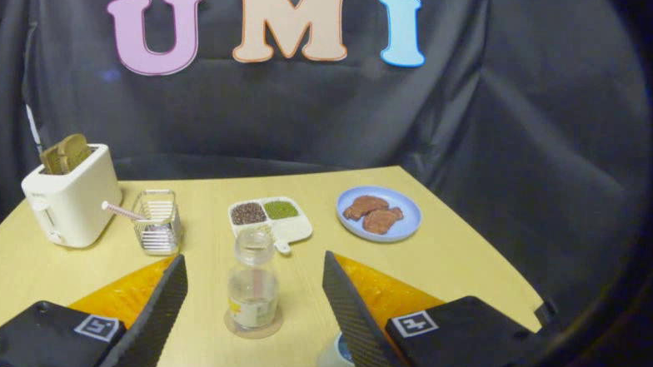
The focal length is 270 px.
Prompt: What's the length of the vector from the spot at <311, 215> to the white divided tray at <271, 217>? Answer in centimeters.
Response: approx. 9.5 cm

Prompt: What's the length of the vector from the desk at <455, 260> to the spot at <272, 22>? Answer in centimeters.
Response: approx. 80.2 cm

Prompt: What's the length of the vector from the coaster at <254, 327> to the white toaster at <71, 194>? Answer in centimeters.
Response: approx. 37.6 cm

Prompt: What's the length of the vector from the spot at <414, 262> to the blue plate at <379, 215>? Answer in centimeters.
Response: approx. 15.1 cm

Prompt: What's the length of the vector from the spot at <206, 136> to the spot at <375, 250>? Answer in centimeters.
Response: approx. 58.9 cm

